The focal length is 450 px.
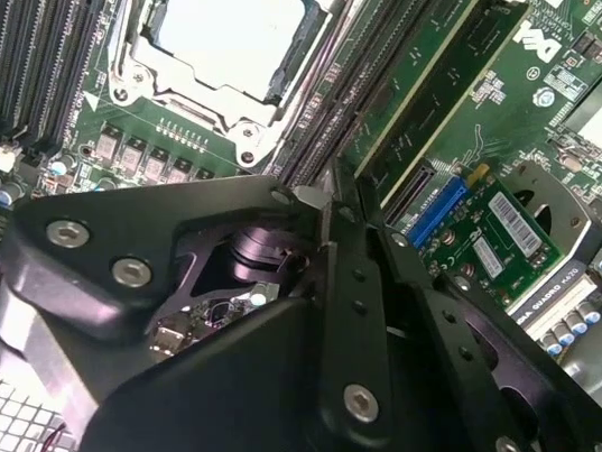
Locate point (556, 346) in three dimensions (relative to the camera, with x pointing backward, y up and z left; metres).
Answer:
(-0.240, -0.066, -0.140)

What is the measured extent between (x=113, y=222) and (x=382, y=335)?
0.172 feet

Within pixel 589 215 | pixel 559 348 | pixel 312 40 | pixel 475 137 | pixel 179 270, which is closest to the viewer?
pixel 179 270

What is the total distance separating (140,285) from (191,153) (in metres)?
0.128

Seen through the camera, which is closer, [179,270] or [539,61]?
[179,270]

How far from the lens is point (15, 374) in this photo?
7.9cm

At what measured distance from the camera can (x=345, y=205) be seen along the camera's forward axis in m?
0.132

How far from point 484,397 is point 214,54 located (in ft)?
0.462

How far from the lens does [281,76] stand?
167mm

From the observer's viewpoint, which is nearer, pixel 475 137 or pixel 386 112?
pixel 386 112

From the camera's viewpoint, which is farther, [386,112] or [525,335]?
[386,112]

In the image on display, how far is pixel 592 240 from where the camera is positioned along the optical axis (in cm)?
13.2

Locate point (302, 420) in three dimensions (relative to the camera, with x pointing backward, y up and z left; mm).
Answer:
(-64, -28, 0)

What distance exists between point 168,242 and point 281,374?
31 millimetres

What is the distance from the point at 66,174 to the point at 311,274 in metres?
0.144

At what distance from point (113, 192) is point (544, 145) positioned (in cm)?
17.4

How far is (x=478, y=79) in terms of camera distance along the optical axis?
14.1cm

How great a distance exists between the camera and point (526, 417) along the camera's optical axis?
9.7 centimetres

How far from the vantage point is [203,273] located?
4.16 inches

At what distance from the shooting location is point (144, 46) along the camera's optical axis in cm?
16.0

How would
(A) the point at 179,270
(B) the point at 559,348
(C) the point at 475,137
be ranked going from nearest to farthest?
1. (A) the point at 179,270
2. (C) the point at 475,137
3. (B) the point at 559,348

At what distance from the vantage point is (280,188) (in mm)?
121

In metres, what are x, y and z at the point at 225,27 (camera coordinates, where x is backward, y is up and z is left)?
(-0.156, 0.071, 0.027)
